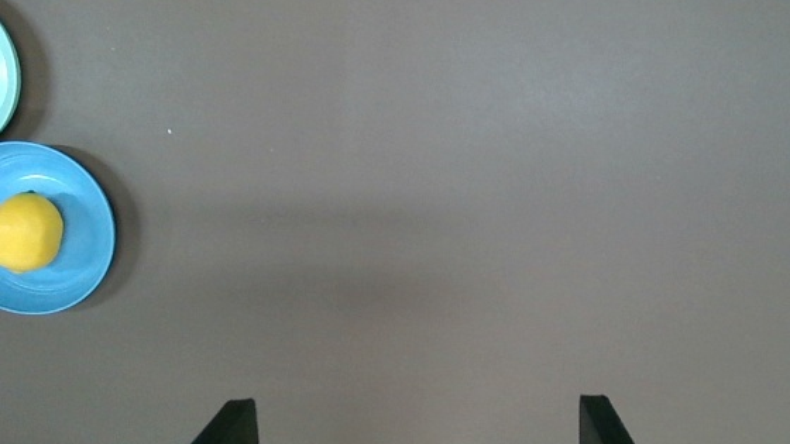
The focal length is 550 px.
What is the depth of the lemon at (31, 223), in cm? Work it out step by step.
Actual size: about 8.5 cm
Edge pixels: (31, 192), (31, 269)
Size in pixels = 269 - 192 = 77 px
Depth = focal length * actual size / size in pixels = 550 * 8.5 / 77 = 60.7 cm
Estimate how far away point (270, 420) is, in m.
0.668
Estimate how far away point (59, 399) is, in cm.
66.5
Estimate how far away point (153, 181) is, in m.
0.625
